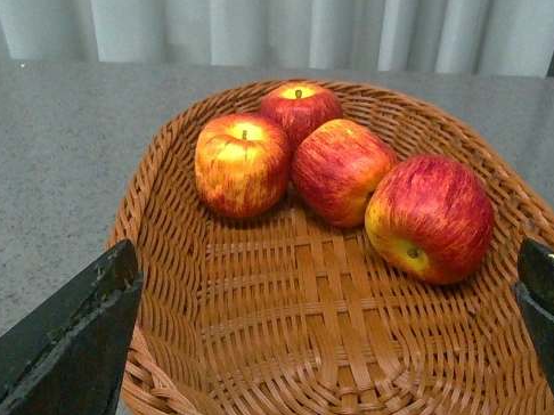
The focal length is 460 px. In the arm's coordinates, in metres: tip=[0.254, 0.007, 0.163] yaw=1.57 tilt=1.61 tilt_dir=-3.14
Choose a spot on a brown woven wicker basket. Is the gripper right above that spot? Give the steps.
Brown woven wicker basket: at (275, 314)
Spot straight below the gripper: below the picture
Error right in the picture ≈ -0.008 m
Error up in the picture ≈ 0.103 m
Picture right, in the arm's axes = (cos(yaw), sin(yaw)) = (cos(1.57), sin(1.57)) = (0.001, 1.000)
Picture up, in the arm's axes = (-sin(yaw), cos(yaw)) = (-1.000, 0.001)
Move = error right × picture right + error up × picture up = -0.008 × (0.001, 1.000) + 0.103 × (-1.000, 0.001) = (-0.103, -0.008) m
Target = tip + move = (0.254, 0.007) + (-0.103, -0.008) = (0.151, -0.001) m
Length of the move = √((-0.103)² + (-0.008)²) = 0.103 m
Lined up (within 0.02 m)? 0.103 ≥ 0.02, so no
